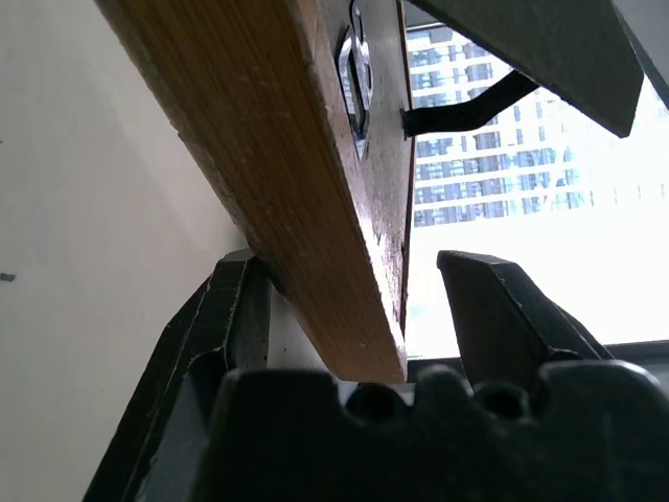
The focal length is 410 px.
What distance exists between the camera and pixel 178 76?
0.063 m

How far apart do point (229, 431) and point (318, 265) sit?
0.134ft

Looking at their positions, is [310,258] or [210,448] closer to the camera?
[210,448]

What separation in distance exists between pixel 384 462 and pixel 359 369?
0.080 m

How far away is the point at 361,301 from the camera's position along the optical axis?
0.099m

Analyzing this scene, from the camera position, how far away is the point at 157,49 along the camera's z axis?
0.199 feet

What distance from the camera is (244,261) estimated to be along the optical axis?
0.288 ft

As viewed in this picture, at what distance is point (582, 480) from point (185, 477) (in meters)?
0.054

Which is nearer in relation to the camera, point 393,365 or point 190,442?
point 190,442

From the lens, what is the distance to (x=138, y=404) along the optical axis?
6.2 cm

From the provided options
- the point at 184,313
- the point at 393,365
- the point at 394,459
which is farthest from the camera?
the point at 393,365

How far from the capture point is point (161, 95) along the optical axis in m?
0.065

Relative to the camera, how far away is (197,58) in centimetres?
6.1

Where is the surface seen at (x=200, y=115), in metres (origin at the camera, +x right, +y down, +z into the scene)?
(-0.021, -0.022, 0.066)

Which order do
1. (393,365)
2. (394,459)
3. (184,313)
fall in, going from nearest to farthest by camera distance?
(394,459)
(184,313)
(393,365)

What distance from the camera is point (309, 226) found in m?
0.079

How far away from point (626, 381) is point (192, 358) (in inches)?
2.47

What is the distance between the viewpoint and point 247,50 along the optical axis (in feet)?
0.197

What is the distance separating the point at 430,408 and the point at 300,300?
48 millimetres

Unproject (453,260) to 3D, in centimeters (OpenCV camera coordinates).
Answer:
(3.2, 0.3, 10.8)

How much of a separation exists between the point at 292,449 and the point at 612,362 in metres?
0.048

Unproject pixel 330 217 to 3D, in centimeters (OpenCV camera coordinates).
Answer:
(0.0, -0.6, 7.7)

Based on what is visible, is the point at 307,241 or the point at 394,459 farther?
the point at 307,241
